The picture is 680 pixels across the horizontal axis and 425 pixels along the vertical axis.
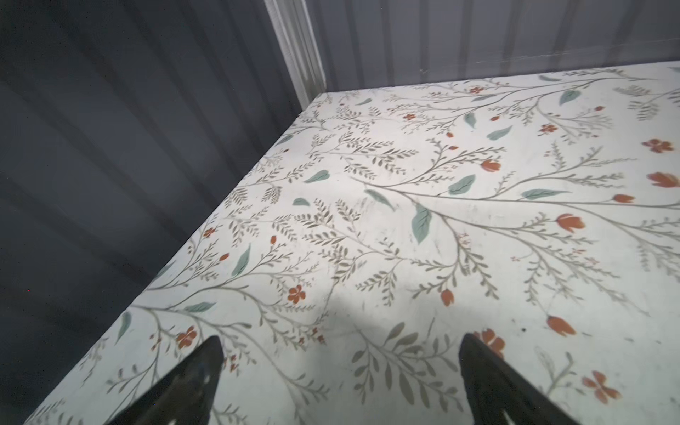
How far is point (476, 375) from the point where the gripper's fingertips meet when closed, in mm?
49

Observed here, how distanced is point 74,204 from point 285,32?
0.366 metres

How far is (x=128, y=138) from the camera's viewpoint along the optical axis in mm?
237

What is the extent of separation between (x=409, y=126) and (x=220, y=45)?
0.863 feet

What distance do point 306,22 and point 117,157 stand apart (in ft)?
1.141

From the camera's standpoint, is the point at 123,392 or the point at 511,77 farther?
the point at 511,77

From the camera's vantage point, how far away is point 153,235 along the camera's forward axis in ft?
0.874

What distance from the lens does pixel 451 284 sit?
160 millimetres

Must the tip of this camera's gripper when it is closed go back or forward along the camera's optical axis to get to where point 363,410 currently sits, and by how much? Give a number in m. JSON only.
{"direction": "forward", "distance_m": 0.035}

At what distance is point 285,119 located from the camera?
433 millimetres

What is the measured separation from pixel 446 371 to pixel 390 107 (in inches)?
12.03

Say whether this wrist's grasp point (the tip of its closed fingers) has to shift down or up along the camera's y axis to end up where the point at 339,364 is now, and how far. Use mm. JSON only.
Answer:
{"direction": "down", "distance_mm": 36}

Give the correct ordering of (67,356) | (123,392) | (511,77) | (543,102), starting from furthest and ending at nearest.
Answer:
(511,77) → (543,102) → (67,356) → (123,392)

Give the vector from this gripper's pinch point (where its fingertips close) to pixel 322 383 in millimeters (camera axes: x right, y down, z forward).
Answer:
(-10, 44, 48)

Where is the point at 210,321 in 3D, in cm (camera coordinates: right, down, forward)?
(-10.3, 8.0, 18.8)

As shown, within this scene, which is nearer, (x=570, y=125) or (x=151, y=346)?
(x=151, y=346)

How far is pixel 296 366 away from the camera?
0.152 m

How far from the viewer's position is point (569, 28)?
297 millimetres

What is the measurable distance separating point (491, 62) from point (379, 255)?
34.6 centimetres

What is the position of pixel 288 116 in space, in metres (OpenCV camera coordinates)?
(-0.096, -0.166, 0.437)

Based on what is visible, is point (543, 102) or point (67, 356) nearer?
point (67, 356)

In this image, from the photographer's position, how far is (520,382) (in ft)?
0.225

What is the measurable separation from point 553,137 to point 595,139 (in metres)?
0.029

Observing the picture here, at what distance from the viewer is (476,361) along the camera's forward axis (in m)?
0.083

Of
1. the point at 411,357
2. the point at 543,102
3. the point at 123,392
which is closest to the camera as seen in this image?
the point at 411,357

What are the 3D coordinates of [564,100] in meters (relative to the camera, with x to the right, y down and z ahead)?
(0.239, -0.112, 0.253)

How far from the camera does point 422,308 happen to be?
0.508 feet
